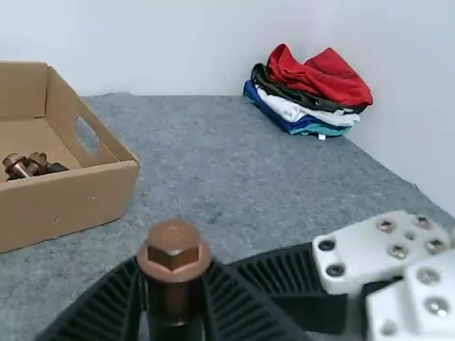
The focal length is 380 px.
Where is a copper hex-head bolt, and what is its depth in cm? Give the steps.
Location: (173, 255)
Opposite edges: (147, 238), (207, 268)
Size in pixels = √((207 - 147)² + (268 - 238)²) = 67 px
Real size ≈ 1.9 cm
Depth = focal length · real size / size in pixels = 380 · 1.9 / 67 = 10.8 cm
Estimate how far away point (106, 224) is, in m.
0.352
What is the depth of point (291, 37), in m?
0.727
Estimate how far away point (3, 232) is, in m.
0.280
